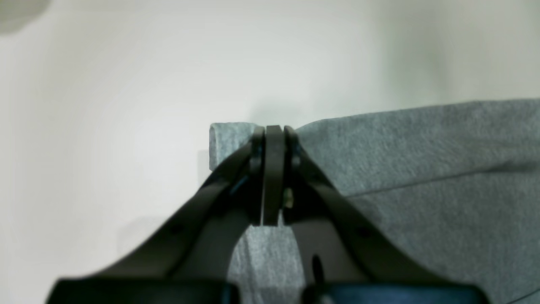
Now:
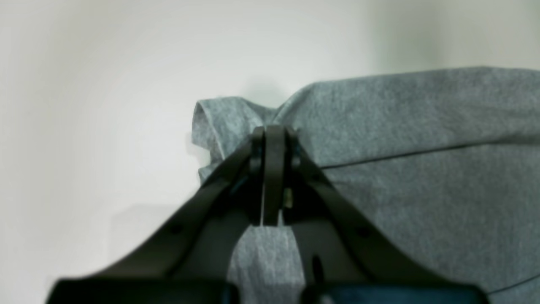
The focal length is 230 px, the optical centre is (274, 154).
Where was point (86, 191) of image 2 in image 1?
[111, 213]
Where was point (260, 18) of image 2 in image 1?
[269, 53]
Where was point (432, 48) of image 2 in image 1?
[429, 76]
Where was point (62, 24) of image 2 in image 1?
[92, 61]
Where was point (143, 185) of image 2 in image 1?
[163, 207]
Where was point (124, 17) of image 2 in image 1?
[147, 54]
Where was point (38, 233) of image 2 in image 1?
[66, 253]
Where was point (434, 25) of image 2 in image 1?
[431, 54]
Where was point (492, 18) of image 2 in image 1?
[486, 47]
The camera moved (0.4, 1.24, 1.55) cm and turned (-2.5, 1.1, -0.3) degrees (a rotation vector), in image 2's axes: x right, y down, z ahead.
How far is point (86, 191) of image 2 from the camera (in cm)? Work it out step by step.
In image 1: (111, 213)
Lens distortion: small
Without the rotation = (111, 213) rotated by (2.5, -1.1, 0.3) degrees = (106, 202)
Shift in x = 106 - 86 = 20 px
Pixels from centre = 106 - 274 = -168 px
Depth = (focal length * move right - pixels from centre * move ahead) / shift = (230 * 0.4 - (-168) * 1.55) / 20 = (92 - (-260.4)) / 20 = 352.4 / 20 = 17.6 cm
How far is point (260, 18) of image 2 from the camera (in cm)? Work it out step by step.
In image 1: (269, 53)
Lens distortion: small
Without the rotation = (269, 53) rotated by (2.5, -1.1, 0.3) degrees = (265, 41)
Shift in y = 41 - 18 = 23 px
Pixels from centre = 41 - 154 = -113 px
Depth = (focal length * move down - pixels from centre * move ahead) / shift = (230 * 1.24 - (-113) * 1.55) / 23 = (285.2 - (-175.15)) / 23 = 460.35 / 23 = 20.0 cm
